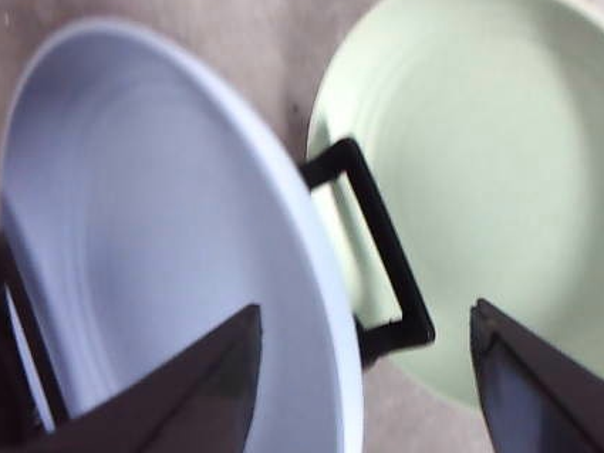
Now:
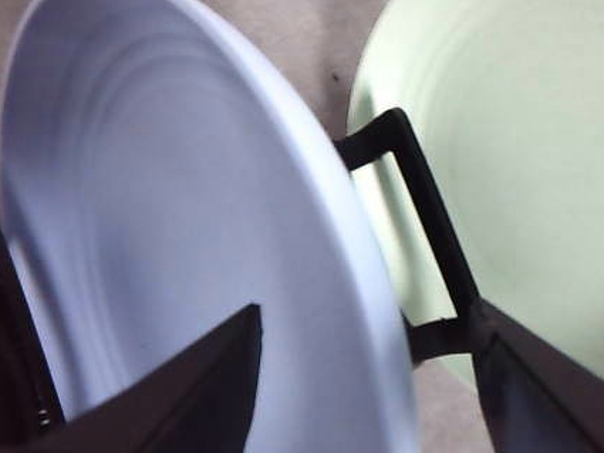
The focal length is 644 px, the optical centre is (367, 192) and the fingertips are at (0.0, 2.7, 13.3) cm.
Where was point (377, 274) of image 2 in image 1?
[337, 282]
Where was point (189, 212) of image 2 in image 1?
[173, 225]
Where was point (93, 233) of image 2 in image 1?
[83, 249]
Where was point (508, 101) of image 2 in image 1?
[443, 130]
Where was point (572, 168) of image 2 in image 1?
[496, 186]
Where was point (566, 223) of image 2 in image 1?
[492, 233]
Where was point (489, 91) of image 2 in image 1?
[428, 122]
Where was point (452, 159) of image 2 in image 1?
[398, 181]
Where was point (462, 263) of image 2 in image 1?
[407, 270]
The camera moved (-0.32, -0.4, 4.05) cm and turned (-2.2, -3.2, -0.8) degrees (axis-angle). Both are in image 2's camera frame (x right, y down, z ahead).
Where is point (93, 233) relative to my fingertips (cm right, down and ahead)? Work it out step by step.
Same point in image 1: (83, 249)
Lens distortion: small
Corrected for the turn = (83, 249) rotated by (2.2, 3.2, 0.8) degrees = (125, 220)
Parallax in x = 125 − 93 = 32 px
Pixels from centre = 125 − 367 = -242 px
Depth = (focal length × move right − pixels from centre × move ahead) / parallax = (644 × (-0.32) − (-242) × 4.05) / 32 = (-206.08 − (-980.1)) / 32 = 774.02 / 32 = 24.2 cm
Right of the camera = (x − centre x) × depth / focal length = (93 − 367) × 24.2 / 644 = -10.3 cm
Down from the camera = (y − centre y) × depth / focal length = (233 − 192) × 24.2 / 644 = 1.5 cm
From the fingertips = (right, down, depth) − fingertips = (-10.3, 1.5, 24.2) − (0.0, 2.7, 13.3) = (-10.3, -1.2, 10.9) cm
Would the fingertips close on that exact spot? no
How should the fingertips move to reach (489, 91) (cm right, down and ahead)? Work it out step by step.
Same point in image 1: (428, 122)
Lens distortion: small
Corrected for the turn = (428, 122) rotated by (2.2, 3.2, 0.8) degrees = (466, 97)
Parallax in x = 466 − 489 = -23 px
Pixels from centre = 466 − 367 = 99 px
Depth = (focal length × move right − pixels from centre × move ahead) / parallax = (644 × (-0.32) − 99 × 4.05) / (-23) = (-206.08 − 400.95) / (-23) = -607.03 / (-23) = 26.4 cm
Right of the camera = (x − centre x) × depth / focal length = (489 − 367) × 26.4 / 644 = 5.0 cm
Down from the camera = (y − centre y) × depth / focal length = (91 − 192) × 26.4 / 644 = -4.1 cm
From the fingertips = (right, down, depth) − fingertips = (5.0, -4.1, 26.4) − (0.0, 2.7, 13.3) = (5.0, -6.8, 13.1) cm
Would the fingertips close on that exact spot? no
